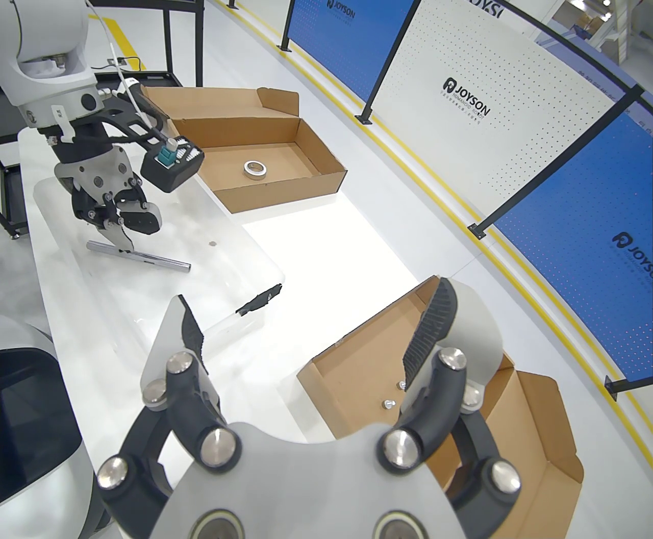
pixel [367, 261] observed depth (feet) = 1.7
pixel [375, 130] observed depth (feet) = 6.6
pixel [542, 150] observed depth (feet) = 4.6
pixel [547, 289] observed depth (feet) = 5.3
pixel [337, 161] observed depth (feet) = 1.9
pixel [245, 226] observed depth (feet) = 1.6
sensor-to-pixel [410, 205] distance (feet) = 5.7
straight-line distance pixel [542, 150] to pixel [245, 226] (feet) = 6.2
